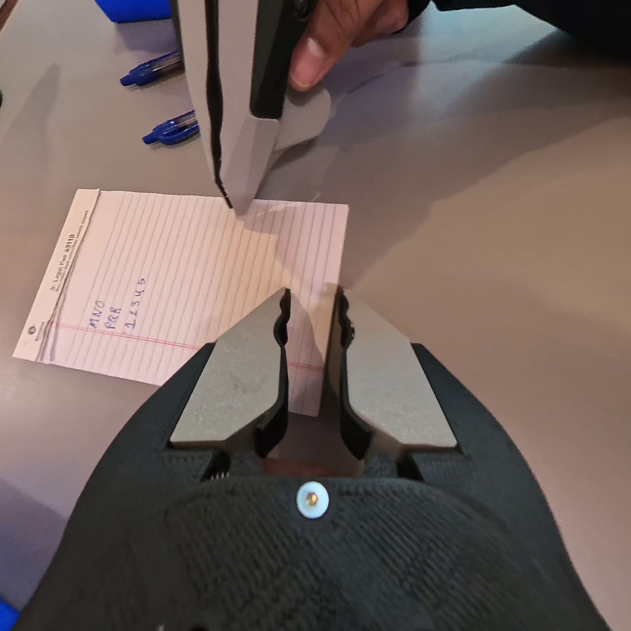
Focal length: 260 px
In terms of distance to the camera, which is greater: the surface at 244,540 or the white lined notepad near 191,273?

The more distant is the white lined notepad near 191,273.

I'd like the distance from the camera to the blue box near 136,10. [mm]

The depth is 232 millimeters.

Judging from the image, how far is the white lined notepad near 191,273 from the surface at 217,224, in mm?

Approximately 37 millimeters.

